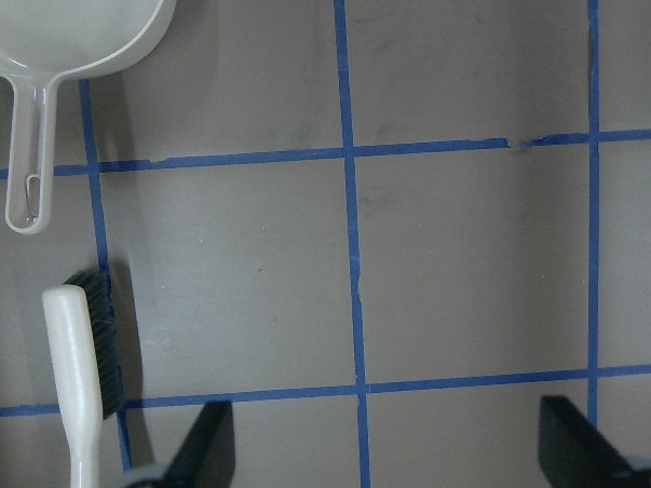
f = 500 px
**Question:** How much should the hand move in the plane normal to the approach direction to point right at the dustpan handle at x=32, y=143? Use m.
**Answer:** It's 0.264 m left and 0.102 m up.

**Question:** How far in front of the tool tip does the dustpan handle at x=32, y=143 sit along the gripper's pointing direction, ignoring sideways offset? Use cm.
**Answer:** Something like 24.5 cm.

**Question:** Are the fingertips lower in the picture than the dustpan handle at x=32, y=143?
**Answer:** Yes.

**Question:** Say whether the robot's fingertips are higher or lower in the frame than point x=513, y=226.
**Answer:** In the frame, the robot's fingertips appear lower than point x=513, y=226.

